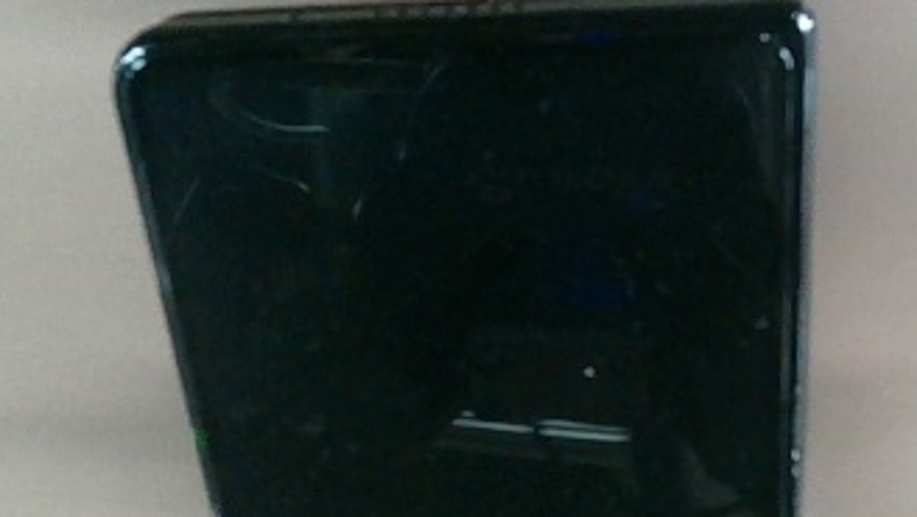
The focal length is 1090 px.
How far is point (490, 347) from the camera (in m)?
0.119
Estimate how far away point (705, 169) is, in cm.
11.1
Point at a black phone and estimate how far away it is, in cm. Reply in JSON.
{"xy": [476, 247], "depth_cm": 11.5}
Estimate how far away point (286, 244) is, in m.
0.116
